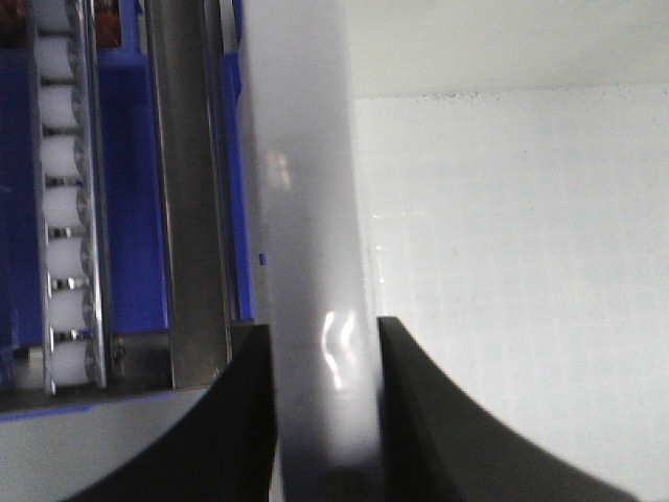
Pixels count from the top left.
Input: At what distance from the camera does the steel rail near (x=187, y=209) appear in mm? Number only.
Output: 334
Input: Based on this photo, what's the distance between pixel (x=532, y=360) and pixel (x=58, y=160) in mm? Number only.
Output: 330
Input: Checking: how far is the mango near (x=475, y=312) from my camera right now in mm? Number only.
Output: Not in the image.
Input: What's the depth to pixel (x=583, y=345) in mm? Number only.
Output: 310
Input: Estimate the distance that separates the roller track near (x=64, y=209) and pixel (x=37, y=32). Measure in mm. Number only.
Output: 129
